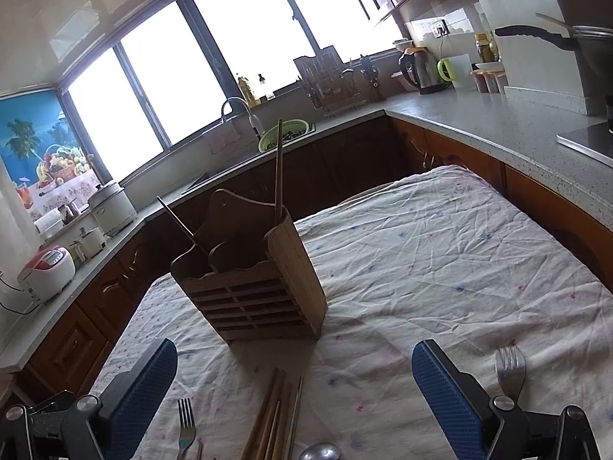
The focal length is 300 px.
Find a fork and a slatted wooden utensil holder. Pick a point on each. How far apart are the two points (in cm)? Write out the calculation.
Fork: at (188, 431), depth ≈ 28.7 cm
Slatted wooden utensil holder: at (255, 285), depth ≈ 31.6 cm
Gap across the image ≈ 19.0 cm
Depth gap = 31.6 − 28.7 = 2.9 cm
Distance = √(gap across the image² + depth gap²) = √(19.0² + 2.9²) = 19.2 cm
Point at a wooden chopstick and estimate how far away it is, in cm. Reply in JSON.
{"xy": [271, 396], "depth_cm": 29.1}
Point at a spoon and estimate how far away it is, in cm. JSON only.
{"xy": [316, 457], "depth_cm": 21.0}
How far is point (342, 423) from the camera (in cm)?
23.3
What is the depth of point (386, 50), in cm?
161.7
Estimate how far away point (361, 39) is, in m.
1.618
